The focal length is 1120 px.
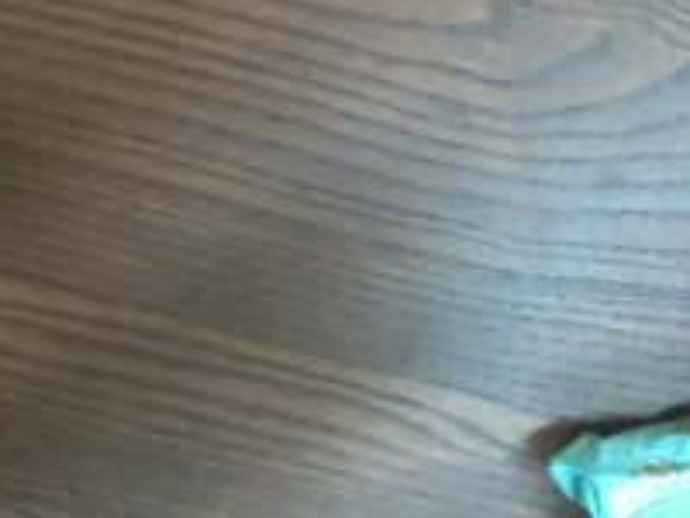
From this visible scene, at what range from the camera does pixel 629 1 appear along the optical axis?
0.349 m

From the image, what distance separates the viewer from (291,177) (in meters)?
0.350

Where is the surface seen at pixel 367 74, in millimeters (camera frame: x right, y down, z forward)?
(7, -58, 349)

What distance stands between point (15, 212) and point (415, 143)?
0.410 ft

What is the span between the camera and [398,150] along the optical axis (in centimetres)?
35.0

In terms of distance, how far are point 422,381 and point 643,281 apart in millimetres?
77

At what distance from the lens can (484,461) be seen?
356 millimetres

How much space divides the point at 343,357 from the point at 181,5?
12.0 centimetres

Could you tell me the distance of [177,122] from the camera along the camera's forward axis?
34.8cm

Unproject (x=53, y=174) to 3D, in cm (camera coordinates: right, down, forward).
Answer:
(-8.9, -2.6, 34.8)

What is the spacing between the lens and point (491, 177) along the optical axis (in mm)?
351

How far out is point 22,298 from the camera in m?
0.350

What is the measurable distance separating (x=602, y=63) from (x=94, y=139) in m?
0.160

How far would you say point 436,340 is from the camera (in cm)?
35.3

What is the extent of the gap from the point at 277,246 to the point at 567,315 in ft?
0.308

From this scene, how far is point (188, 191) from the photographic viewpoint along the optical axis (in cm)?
34.9

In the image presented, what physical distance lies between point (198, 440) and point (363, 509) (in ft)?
0.184

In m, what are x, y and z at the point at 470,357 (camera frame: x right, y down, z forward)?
(0.040, 0.031, 0.354)
